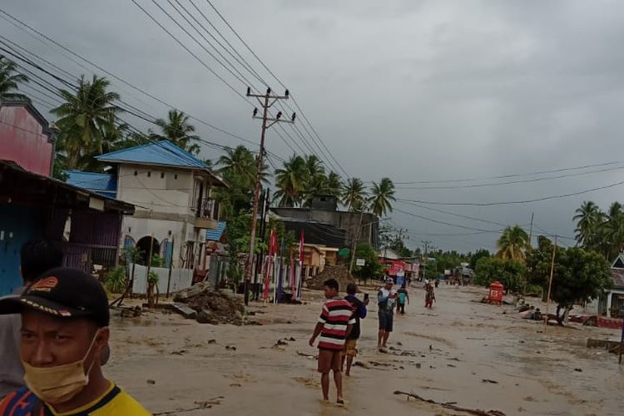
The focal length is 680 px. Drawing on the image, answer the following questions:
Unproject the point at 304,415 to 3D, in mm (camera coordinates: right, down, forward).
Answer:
(-94, 2762, 9039)

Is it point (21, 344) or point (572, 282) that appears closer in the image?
point (21, 344)

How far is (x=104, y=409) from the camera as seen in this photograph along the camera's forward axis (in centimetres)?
216

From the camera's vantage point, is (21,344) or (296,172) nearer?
(21,344)

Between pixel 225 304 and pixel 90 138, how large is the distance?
2446cm

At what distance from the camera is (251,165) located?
69688 mm

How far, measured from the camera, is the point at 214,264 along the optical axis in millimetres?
34500

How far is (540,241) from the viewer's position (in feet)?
138

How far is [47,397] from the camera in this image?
2156 mm

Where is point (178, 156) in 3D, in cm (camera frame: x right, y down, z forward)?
(-714, -278, 3631)

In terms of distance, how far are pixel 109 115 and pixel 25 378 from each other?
4395cm

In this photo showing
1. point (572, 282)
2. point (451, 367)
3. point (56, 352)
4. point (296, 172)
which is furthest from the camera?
point (296, 172)

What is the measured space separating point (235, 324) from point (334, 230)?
55889 millimetres

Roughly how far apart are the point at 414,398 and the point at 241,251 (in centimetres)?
2585

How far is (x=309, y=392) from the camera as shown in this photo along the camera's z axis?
10.7m

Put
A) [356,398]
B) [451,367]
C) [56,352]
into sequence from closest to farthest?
[56,352], [356,398], [451,367]

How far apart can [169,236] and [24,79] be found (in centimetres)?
1064

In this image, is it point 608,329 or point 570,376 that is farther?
point 608,329

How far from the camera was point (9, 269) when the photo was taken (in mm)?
17734

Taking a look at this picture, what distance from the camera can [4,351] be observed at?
3.53 metres

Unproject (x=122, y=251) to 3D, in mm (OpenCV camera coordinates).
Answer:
(-8667, 2000, 31109)

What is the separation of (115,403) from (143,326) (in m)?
16.3

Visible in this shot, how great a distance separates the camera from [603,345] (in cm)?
2559
